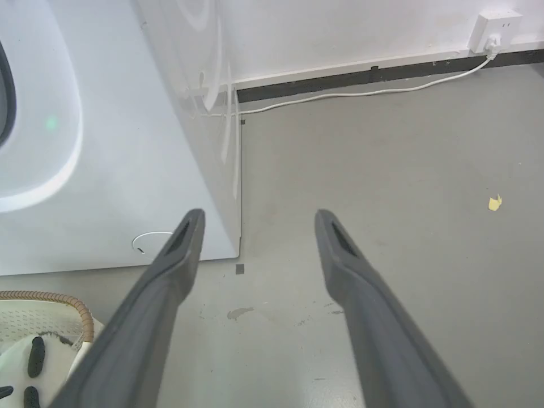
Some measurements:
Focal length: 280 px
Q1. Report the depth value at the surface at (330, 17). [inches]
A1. 26.5 in

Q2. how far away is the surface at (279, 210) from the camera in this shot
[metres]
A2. 0.599 m

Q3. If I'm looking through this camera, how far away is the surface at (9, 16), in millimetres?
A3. 192 mm

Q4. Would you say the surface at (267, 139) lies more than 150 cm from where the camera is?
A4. No

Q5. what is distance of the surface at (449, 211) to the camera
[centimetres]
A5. 55.9 cm

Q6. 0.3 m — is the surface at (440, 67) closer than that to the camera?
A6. No

